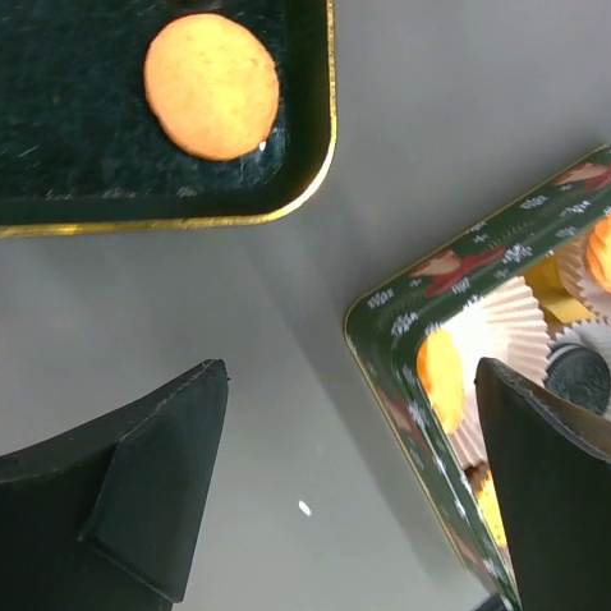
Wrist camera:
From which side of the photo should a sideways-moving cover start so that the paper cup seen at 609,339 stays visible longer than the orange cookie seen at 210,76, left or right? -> Left.
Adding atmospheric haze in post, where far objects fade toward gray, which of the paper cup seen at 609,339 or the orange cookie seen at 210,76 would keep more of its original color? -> The orange cookie.
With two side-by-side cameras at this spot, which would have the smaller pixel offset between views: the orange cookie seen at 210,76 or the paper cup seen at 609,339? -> The paper cup.
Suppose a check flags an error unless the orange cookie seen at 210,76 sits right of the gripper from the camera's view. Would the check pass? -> No.
